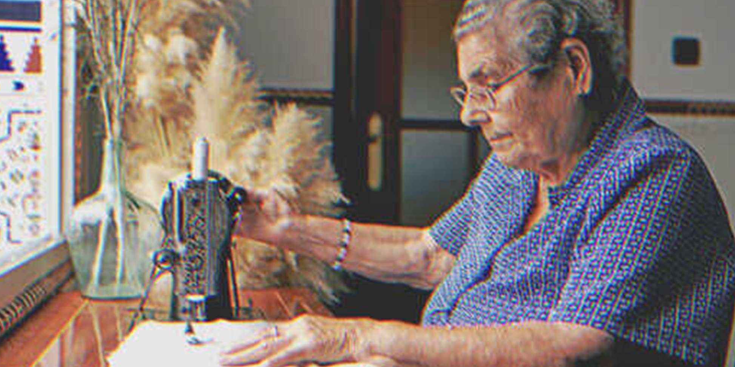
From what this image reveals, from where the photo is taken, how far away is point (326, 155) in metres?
2.78

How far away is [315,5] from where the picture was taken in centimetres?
278

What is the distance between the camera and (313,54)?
2772mm

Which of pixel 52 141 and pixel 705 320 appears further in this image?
pixel 52 141

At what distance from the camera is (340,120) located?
2.80m

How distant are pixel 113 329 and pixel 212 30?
146 cm

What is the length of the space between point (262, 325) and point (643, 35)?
2460mm

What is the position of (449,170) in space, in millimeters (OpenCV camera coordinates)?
(341, -54, 3067)

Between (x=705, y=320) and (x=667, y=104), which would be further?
(x=667, y=104)

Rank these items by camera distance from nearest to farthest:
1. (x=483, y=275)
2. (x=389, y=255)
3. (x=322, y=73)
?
(x=483, y=275), (x=389, y=255), (x=322, y=73)

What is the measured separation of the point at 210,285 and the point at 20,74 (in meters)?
0.80

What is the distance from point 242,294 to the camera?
1.56 m

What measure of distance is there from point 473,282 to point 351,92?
166cm

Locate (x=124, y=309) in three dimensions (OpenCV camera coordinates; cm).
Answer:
(-44, 23, 132)

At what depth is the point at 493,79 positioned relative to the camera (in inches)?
47.0

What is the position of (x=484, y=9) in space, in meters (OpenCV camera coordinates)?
(0.19, -0.28, 1.19)

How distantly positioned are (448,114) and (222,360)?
7.49ft

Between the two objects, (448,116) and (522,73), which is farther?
(448,116)

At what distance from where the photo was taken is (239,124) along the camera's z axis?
1.84 meters

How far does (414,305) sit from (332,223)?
4.63ft

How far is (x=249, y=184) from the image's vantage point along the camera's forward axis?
1.74 m

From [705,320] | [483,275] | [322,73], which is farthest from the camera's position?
[322,73]

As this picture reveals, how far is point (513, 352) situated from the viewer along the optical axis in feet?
3.25
